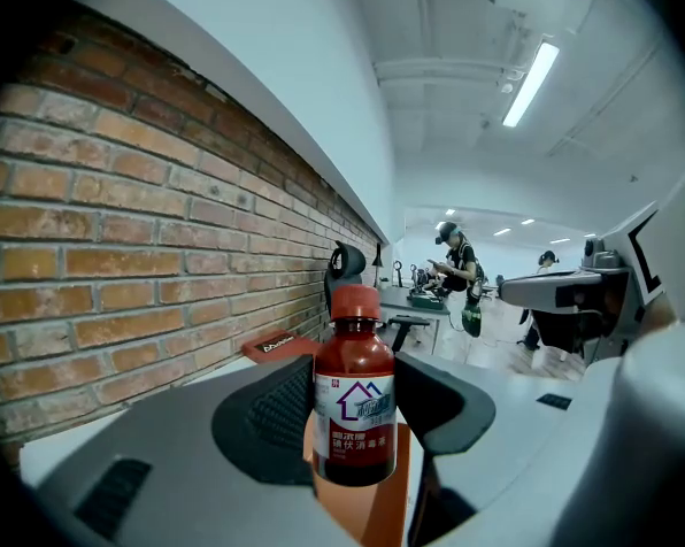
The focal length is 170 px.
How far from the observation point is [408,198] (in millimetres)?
2447

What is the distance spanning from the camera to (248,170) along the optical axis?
1.340 ft

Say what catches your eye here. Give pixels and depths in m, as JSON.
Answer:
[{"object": "small bottle", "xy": [353, 406], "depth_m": 0.066}]

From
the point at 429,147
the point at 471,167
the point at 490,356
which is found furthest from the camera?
the point at 429,147

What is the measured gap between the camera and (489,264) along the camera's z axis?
139.03 inches

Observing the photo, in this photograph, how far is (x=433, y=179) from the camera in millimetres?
2270

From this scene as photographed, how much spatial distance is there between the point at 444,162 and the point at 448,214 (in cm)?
203.8

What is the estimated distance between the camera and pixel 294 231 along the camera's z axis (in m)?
0.647

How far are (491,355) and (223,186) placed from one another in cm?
292.0

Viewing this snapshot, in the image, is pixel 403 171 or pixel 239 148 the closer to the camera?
pixel 239 148

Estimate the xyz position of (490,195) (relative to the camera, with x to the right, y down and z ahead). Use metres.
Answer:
(2.185, -1.160, 1.949)

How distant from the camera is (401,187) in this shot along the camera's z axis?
2472mm

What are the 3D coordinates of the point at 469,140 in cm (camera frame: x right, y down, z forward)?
(188.0, -200.1, 182.7)

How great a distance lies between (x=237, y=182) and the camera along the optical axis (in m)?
0.385

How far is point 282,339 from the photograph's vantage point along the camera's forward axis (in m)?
0.516

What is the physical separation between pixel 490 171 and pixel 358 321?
3.276 metres

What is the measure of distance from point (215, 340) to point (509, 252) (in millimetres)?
5475

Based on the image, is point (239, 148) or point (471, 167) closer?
point (239, 148)
